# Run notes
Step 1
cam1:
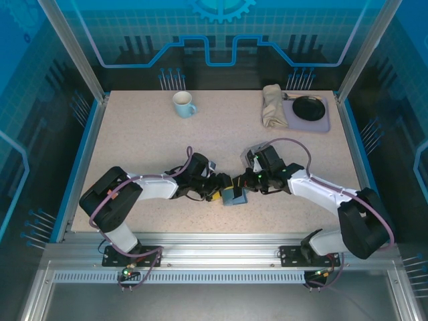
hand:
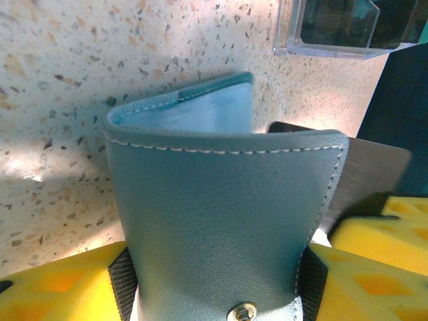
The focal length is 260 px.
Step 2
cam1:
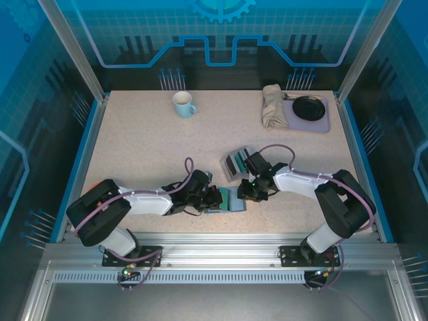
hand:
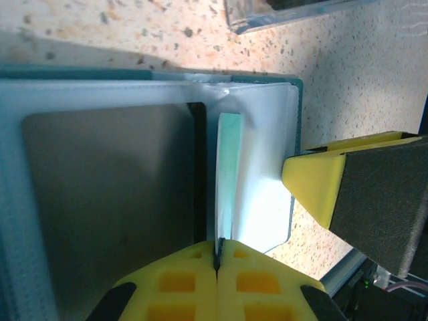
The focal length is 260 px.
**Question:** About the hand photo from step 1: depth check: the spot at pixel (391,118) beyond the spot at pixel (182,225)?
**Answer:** yep

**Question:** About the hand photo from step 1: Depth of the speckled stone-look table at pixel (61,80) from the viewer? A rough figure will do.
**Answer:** about 71 mm

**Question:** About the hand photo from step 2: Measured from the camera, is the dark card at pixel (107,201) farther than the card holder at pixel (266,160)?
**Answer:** nope

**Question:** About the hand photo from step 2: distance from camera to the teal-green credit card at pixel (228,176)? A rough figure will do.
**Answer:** about 100 mm

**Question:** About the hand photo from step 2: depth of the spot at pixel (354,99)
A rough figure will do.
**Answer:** about 222 mm

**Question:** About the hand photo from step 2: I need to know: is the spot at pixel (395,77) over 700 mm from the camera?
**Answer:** nope

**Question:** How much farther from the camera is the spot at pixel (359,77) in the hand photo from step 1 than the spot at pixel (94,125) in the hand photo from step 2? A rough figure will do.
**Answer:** 281 mm

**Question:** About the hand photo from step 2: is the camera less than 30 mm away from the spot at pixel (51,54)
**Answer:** nope

